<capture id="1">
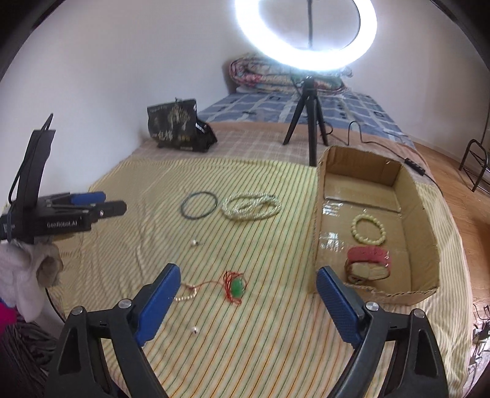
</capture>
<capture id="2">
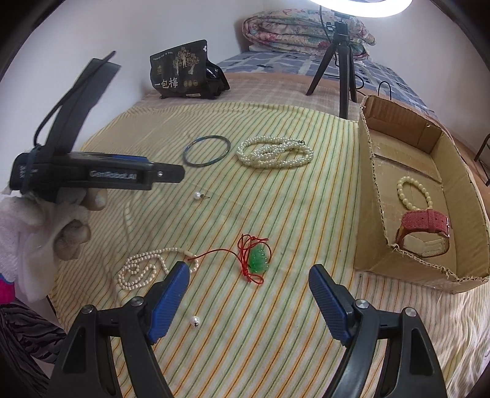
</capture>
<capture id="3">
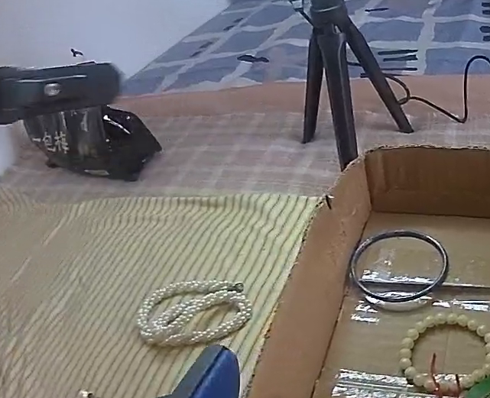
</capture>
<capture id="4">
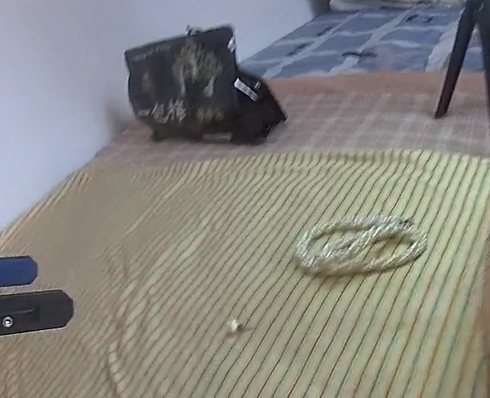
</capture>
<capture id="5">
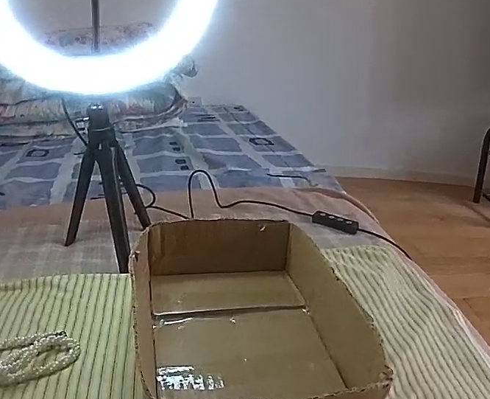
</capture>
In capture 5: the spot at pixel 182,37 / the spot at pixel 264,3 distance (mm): 1381
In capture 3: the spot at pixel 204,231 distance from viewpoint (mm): 435
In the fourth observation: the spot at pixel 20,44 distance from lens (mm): 597
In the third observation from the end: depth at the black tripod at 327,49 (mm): 391
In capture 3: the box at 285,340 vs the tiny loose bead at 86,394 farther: tiny loose bead
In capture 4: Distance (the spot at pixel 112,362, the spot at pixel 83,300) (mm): 97
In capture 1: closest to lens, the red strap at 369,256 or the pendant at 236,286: red strap
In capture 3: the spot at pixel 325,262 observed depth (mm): 308
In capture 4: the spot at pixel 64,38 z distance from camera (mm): 660
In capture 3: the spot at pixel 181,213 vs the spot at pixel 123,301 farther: spot at pixel 181,213
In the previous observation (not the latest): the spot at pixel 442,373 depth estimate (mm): 219
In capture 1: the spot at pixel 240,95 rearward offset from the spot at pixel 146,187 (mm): 614
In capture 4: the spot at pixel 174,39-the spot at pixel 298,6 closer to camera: spot at pixel 174,39
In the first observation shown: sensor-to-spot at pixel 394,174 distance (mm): 281
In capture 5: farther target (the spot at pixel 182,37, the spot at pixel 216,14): spot at pixel 216,14
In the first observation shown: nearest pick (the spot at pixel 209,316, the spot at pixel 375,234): spot at pixel 209,316
